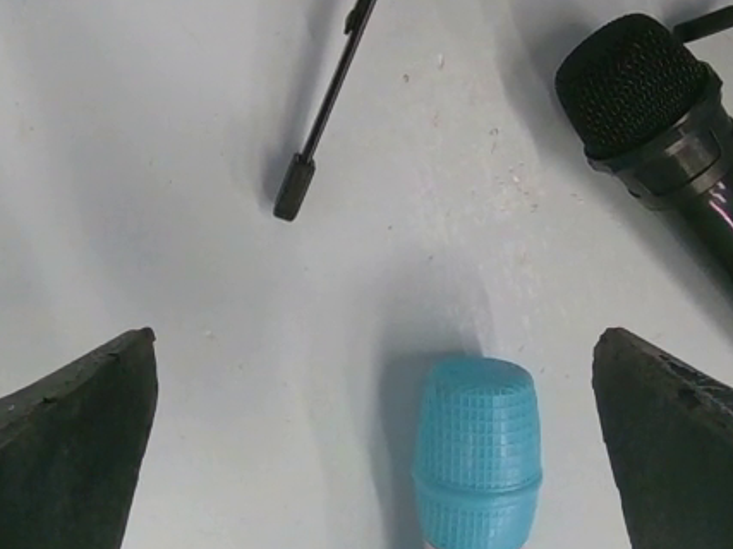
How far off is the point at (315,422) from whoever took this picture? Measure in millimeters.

273 millimeters.

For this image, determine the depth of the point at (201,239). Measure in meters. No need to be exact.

0.25 meters.

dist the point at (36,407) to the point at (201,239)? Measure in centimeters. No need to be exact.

15 centimeters.

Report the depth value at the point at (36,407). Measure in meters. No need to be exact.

0.10 meters.

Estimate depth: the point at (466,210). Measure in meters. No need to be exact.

0.27 meters.

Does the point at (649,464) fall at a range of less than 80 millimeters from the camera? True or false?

False.

